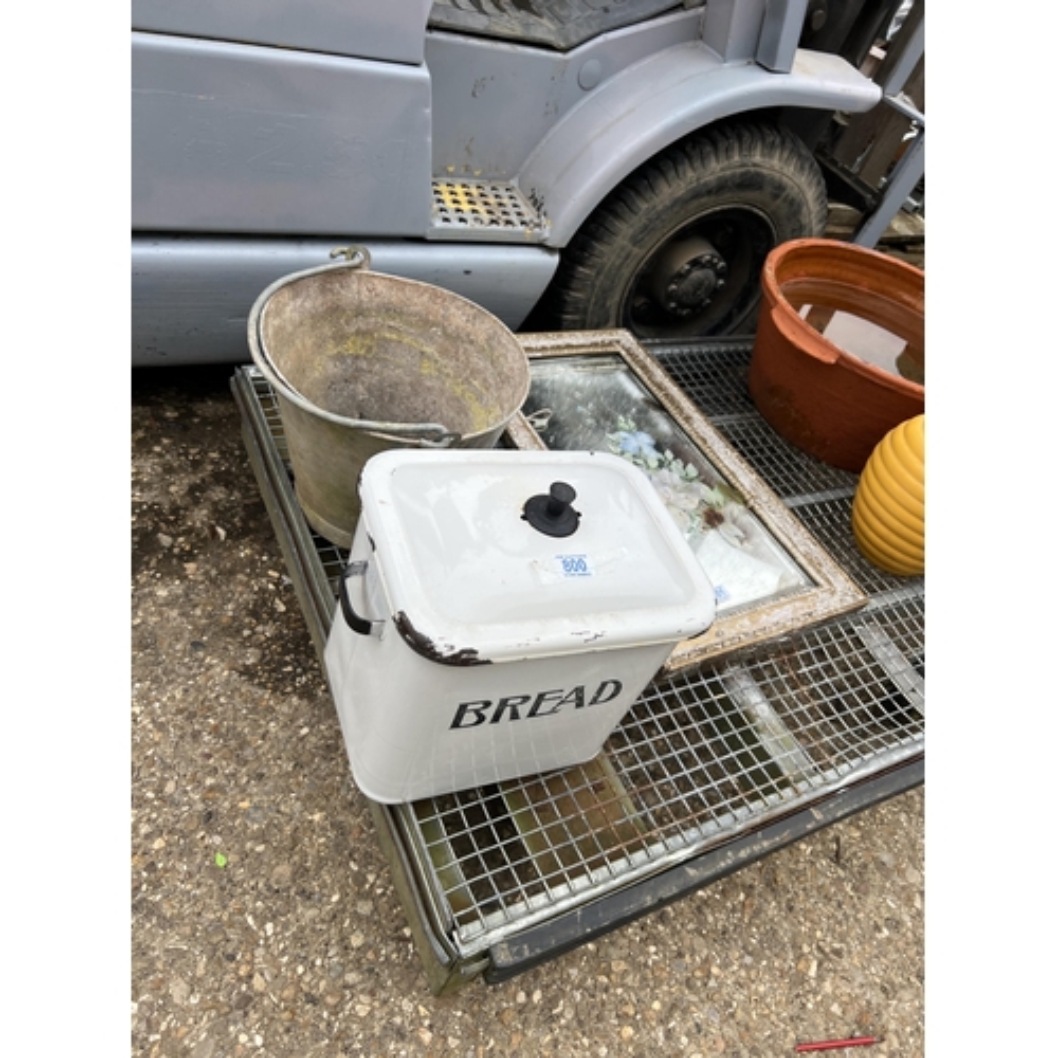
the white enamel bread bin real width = 0.326 meters
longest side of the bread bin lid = 0.307 meters
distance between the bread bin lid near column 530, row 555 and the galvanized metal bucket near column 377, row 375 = 0.525 meters
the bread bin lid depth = 0.870 meters
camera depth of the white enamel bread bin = 0.837 meters
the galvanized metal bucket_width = 0.316 meters
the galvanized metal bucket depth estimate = 1.303 meters
